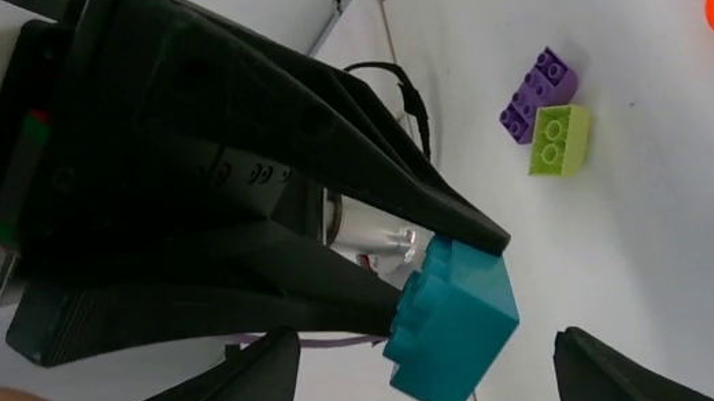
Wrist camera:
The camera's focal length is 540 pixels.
Estimate the left/right move needed to align the gripper with the lime green lego located at (561, 130). Use cm.
Answer: Around 8.7 centimeters right.
The purple lego located at (550, 85): nearer than 10 centimeters to the end effector's fingertips?
Answer: no
lateral delta fingertips to the teal lego located at (455, 322)
Use cm.
Answer: Roughly 0.7 centimeters right.
what depth is the lime green lego located at (561, 130) at
Use cm.
Answer: The camera is 35.6 centimeters from the lime green lego located at (561, 130).
Looking at this photo, what's the depth of the teal lego located at (455, 322), in cm?
Answer: Roughly 12.9 centimeters from the viewpoint.
